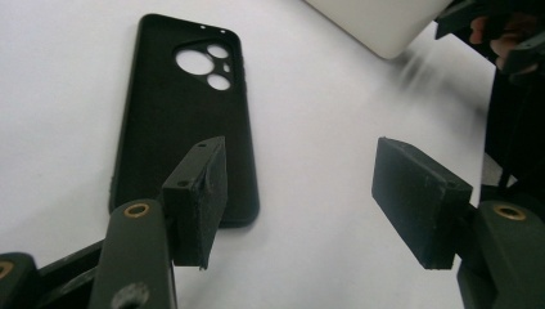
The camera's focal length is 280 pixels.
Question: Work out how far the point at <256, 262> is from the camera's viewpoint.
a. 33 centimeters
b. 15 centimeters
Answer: b

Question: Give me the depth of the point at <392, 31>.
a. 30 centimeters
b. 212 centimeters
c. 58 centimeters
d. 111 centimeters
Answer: a

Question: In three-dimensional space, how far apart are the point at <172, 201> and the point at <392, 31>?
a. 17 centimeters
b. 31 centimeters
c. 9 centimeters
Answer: b

